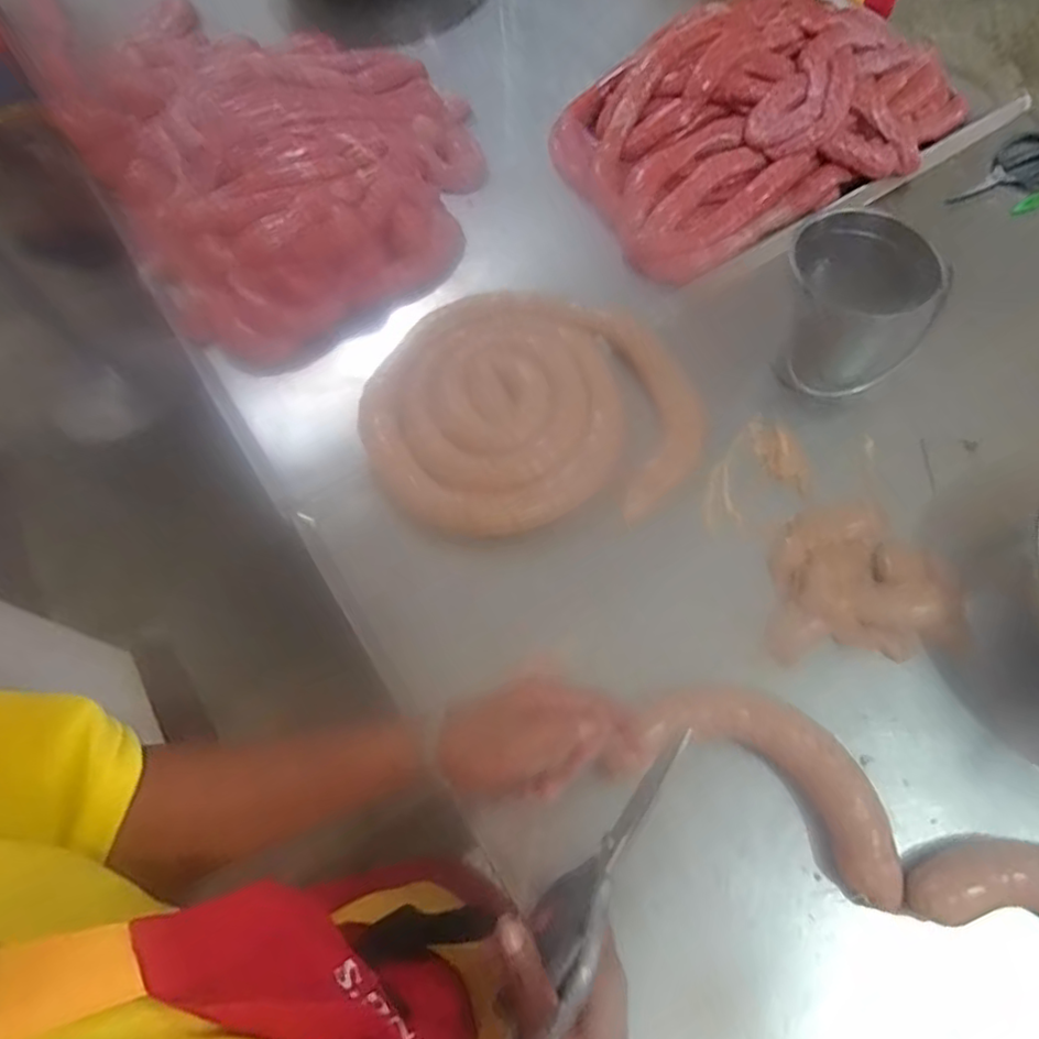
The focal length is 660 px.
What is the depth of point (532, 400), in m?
0.649
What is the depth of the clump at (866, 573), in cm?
58.7
